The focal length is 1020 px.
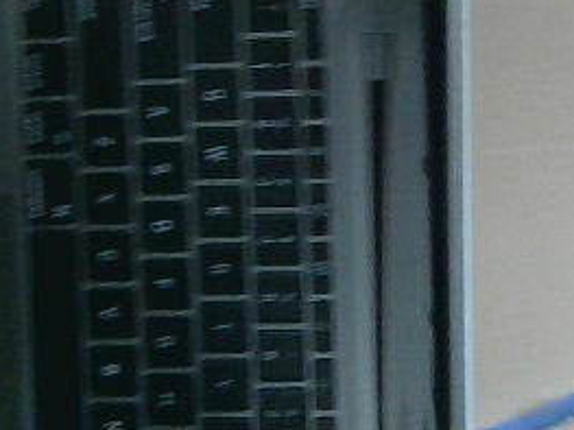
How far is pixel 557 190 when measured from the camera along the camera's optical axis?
1.174 ft

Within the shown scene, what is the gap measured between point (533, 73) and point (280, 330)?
13.9 cm

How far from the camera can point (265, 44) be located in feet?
0.94

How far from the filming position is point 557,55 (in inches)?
14.02

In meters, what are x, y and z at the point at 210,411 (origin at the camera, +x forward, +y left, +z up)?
(0.300, 0.022, -0.057)

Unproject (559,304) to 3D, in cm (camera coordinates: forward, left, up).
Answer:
(35.9, -9.8, -3.2)

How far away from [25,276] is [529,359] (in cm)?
17.5

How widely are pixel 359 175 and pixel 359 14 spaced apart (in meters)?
0.05

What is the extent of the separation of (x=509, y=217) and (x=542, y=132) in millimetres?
33

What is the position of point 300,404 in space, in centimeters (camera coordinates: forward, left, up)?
(29.4, -0.4, -5.4)

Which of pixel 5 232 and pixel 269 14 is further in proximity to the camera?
pixel 5 232

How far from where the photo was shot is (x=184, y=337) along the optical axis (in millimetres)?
300

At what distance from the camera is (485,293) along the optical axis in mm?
360

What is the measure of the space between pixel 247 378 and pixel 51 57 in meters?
0.11

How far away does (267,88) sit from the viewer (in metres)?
0.29

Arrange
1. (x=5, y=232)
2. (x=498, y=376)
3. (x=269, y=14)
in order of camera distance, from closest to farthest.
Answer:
1. (x=269, y=14)
2. (x=5, y=232)
3. (x=498, y=376)

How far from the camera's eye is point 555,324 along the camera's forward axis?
1.180 feet

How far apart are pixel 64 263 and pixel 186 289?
39 mm

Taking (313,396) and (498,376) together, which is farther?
(498,376)

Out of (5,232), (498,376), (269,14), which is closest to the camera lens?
(269,14)

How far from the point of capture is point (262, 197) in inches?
11.43

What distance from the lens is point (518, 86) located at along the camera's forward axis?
14.06 inches
